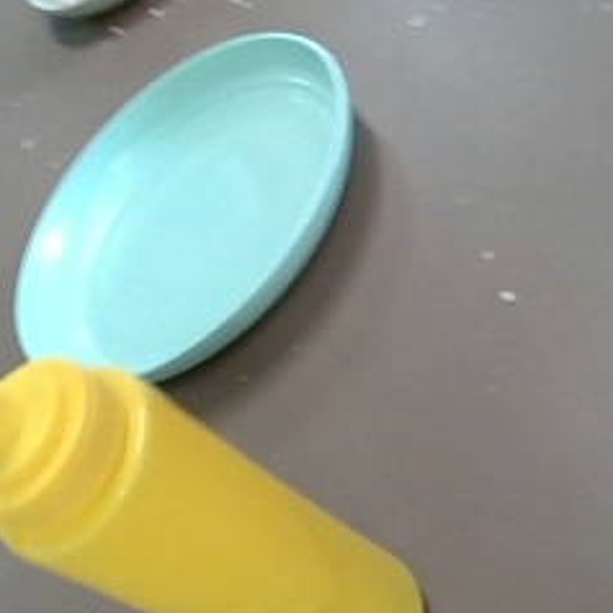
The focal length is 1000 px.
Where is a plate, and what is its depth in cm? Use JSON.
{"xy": [194, 209], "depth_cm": 49.1}
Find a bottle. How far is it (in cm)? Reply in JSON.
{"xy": [101, 485], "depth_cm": 21.1}
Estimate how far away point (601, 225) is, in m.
0.344
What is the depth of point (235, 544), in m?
0.239
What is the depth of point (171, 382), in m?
0.442
